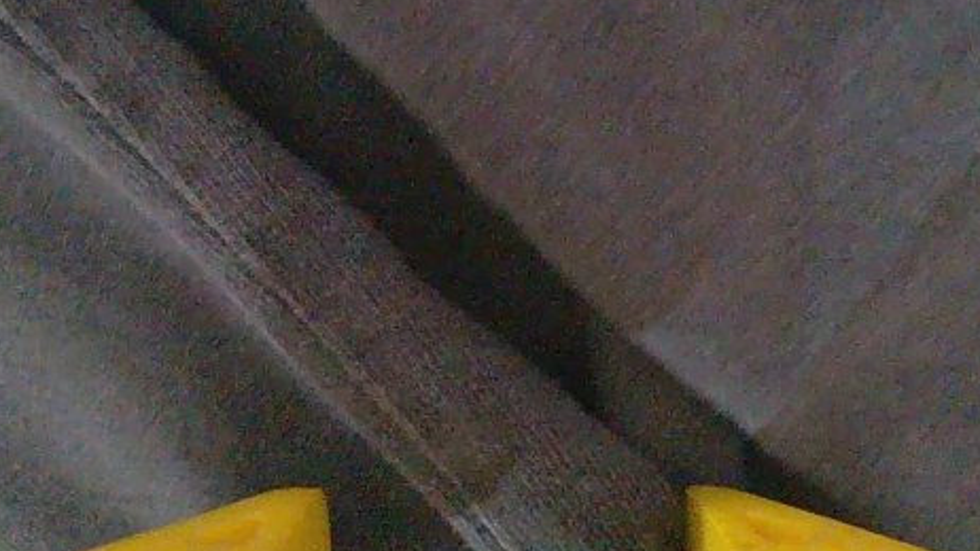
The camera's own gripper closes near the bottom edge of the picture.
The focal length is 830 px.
**Please estimate how far the stitched hem at pixel (x=344, y=348) lies ahead of the gripper tips along its pointing axis. I need it in cm. Answer in a sentence.**
Along the gripper's pointing direction, the stitched hem at pixel (x=344, y=348) lies ahead of the fingertips by 0.6 cm.

**Tell me if the tool tip is pointed at the stitched hem at pixel (x=344, y=348) with no more than 1.2 cm of miss. True or false?**
False.

